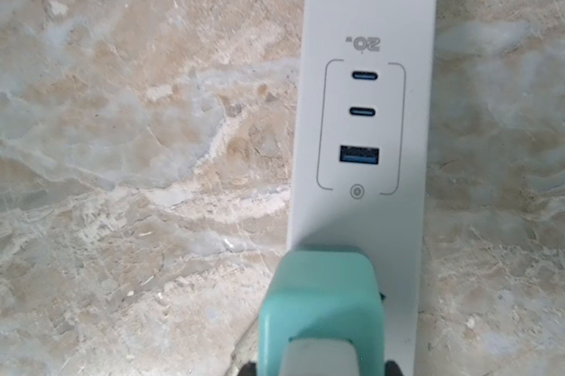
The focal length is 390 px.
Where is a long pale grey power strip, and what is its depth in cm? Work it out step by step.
Position in the image: (359, 165)
Edges: (294, 148), (425, 156)
Span in the image = √((425 − 294)² + (156 − 148)²) = 131 px
Actual span ≈ 4.2 cm
Depth = focal length × actual span / span in the image = 390 × 4.2 / 131 = 12.5 cm
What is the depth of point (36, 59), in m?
0.163
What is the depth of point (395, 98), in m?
0.127
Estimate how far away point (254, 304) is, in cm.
15.6
